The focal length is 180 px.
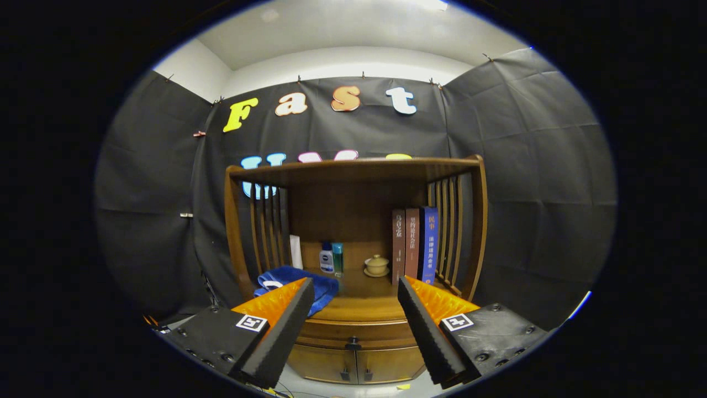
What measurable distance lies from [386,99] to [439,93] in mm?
525

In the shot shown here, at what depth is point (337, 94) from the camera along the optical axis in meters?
1.087

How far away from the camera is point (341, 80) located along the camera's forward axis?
1.101 meters

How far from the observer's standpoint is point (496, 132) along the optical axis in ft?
2.377

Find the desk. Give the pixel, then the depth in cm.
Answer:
(359,301), 41.5 cm

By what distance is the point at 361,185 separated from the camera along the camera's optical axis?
0.668 m

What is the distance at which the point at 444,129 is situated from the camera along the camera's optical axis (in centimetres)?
108.8

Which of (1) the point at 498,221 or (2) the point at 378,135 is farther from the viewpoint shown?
(2) the point at 378,135

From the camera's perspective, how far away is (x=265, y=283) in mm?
377

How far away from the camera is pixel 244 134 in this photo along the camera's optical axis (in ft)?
3.288

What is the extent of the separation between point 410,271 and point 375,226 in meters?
0.237

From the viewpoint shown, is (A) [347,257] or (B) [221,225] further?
(B) [221,225]

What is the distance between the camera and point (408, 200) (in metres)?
0.659

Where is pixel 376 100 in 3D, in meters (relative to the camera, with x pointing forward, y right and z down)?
(1.092, 0.140, -0.875)

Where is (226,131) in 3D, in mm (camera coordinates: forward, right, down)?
(986, -994, -655)

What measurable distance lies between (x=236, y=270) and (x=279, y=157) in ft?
2.923

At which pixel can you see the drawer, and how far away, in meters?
(353, 331), 0.302 meters

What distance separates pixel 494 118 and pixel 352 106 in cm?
95.7

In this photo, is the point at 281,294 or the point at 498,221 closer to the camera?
the point at 281,294

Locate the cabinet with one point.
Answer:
(353, 354)
